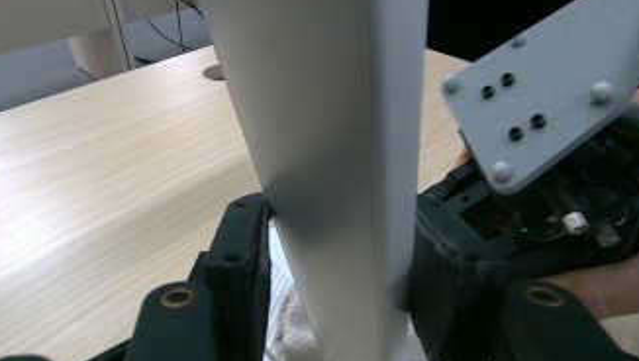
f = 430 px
Input: Can you estimate how far the lamp stem at 336,157 is from point 549,59? (Unit: inches) Round it.
Output: 4
Input: Say how much deeper point 124,22 sits than point 461,340. (Unit: inches) Round it.
Output: 60
Input: Can you see whether point 44,16 or the lamp stem at 336,157 is farther from the camera?
Output: point 44,16
Input: Of the two, point 6,201 and point 406,159, which one is farther back?
Output: point 6,201
Input: What's the spatial distance between point 44,16 and point 604,232? (Unit: inches) Round it.
Output: 68
